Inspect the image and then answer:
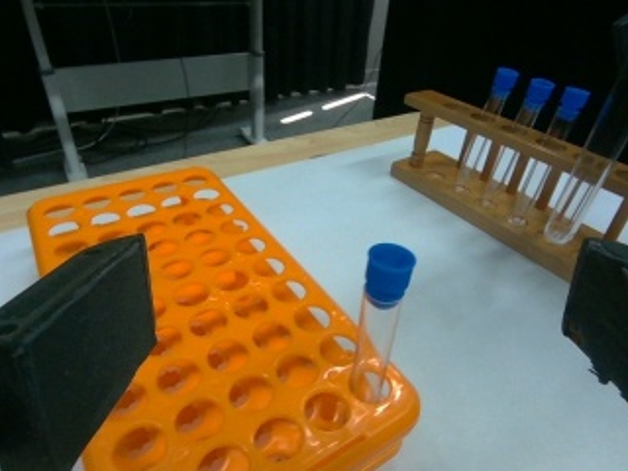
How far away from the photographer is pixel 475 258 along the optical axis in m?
0.341

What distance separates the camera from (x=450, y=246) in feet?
1.154

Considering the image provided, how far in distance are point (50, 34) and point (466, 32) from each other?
1.465 meters

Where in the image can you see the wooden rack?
[530, 185]

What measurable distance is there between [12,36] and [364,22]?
170.4 cm

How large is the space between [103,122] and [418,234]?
6.505 ft

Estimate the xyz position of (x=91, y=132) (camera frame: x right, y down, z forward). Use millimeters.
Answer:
(-985, -456, 1888)

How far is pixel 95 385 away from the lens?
0.226 ft

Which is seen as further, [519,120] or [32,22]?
[32,22]

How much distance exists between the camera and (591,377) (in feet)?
0.827

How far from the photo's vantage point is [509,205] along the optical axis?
383 millimetres

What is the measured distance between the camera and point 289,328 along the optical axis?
0.673ft

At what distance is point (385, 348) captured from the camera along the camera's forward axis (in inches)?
6.48

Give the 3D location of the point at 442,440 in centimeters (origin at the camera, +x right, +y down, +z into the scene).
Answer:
(6.6, 10.4, 21.5)

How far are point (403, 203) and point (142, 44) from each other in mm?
1758

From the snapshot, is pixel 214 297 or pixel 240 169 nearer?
pixel 214 297

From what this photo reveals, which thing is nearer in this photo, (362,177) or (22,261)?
(22,261)

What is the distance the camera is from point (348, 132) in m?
0.584
